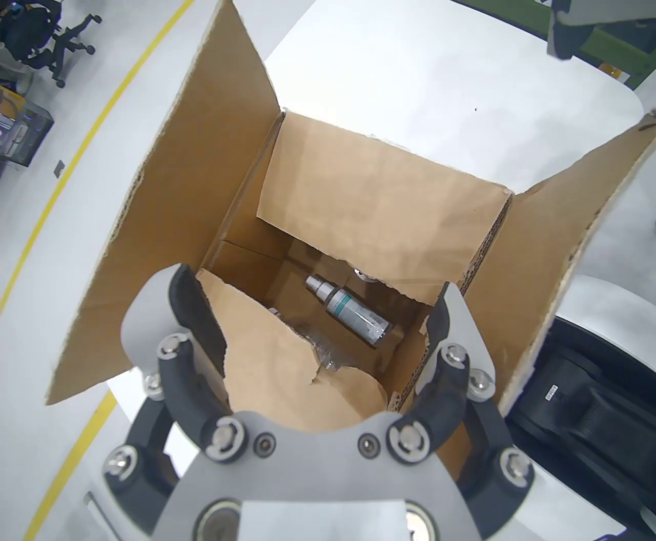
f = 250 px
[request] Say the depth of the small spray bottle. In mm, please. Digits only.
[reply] 335
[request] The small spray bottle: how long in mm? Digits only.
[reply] 136
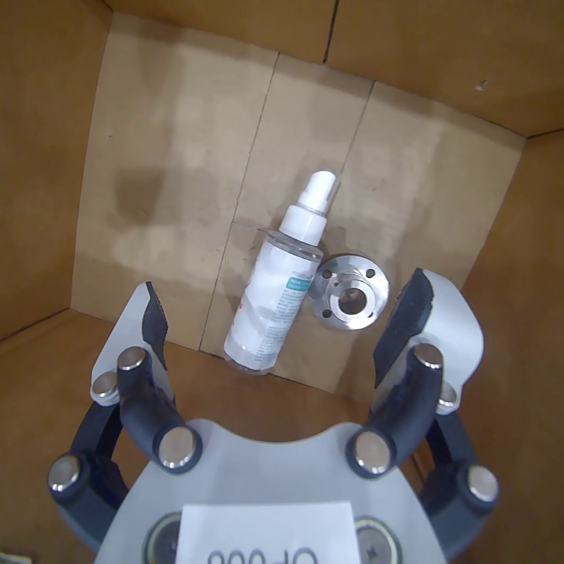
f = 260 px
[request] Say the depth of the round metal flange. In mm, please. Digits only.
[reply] 177
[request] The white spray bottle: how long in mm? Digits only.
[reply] 130
